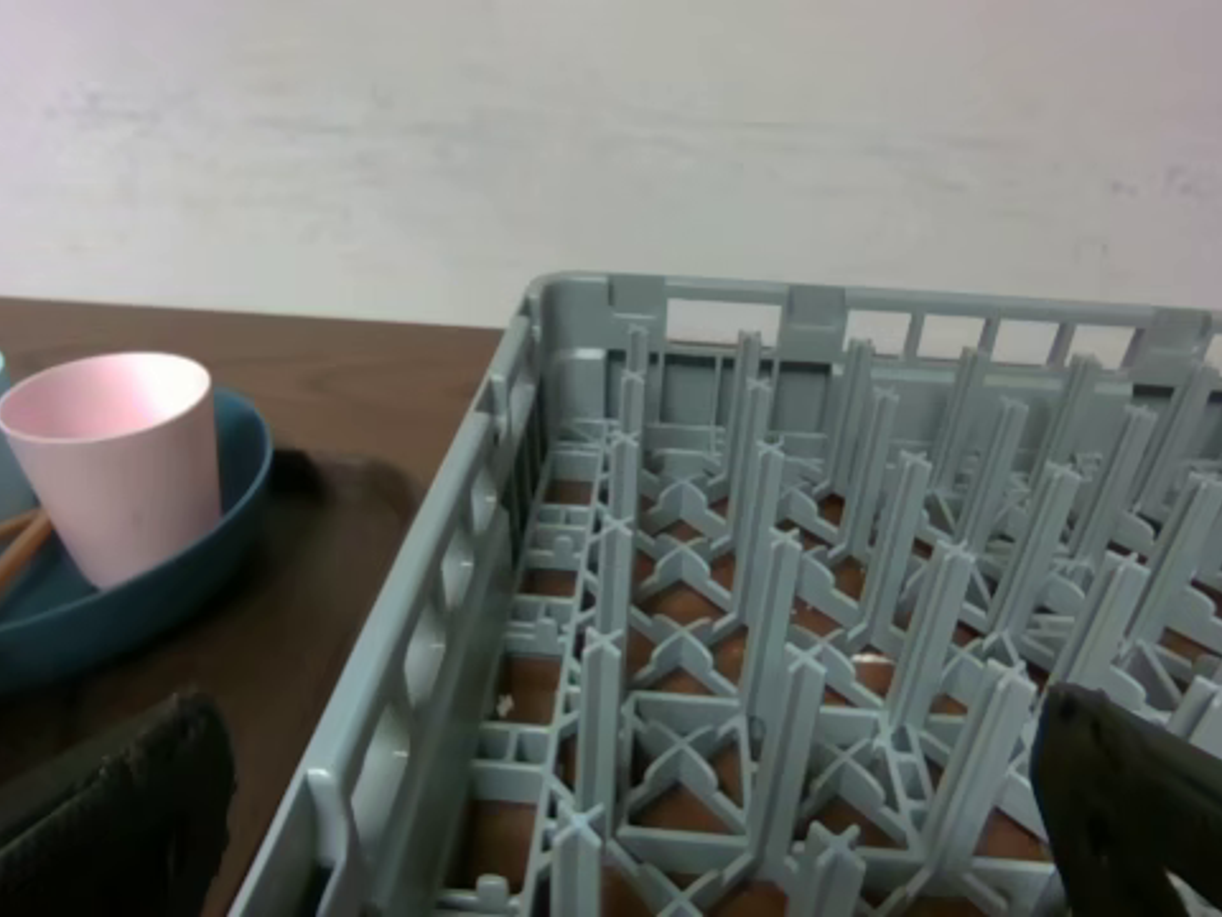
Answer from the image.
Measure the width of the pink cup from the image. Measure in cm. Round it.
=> Something like 7 cm.
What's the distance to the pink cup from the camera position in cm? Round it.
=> It's 31 cm away.
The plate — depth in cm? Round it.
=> Around 28 cm.
